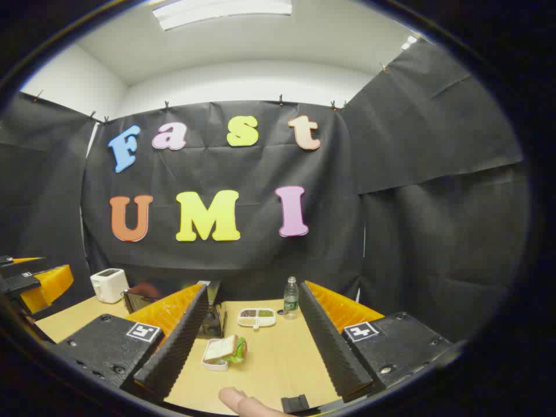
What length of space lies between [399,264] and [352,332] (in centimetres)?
92.1

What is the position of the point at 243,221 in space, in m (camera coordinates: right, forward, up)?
(-0.185, 0.990, -0.080)

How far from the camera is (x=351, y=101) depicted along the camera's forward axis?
1.009 m

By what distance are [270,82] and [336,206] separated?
119.4 centimetres

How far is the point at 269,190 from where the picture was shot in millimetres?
1034

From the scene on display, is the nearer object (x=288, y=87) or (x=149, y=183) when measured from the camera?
(x=149, y=183)

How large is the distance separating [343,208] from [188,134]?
1083 millimetres

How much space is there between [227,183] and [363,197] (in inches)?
32.30

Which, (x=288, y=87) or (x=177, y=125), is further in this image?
(x=288, y=87)

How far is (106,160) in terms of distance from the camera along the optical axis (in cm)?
84.5

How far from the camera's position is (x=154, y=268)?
29.27 inches

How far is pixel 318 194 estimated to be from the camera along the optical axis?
107.0 cm

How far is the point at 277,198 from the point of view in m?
1.027

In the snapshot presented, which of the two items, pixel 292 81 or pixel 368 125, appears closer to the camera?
pixel 368 125

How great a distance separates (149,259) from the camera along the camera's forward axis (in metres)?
0.854

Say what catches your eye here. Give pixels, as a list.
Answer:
- small white dish (216, 366)
- water bottle (291, 297)

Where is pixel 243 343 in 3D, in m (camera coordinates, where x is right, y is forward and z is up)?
(-0.083, 0.405, -0.449)

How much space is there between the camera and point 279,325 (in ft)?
2.044
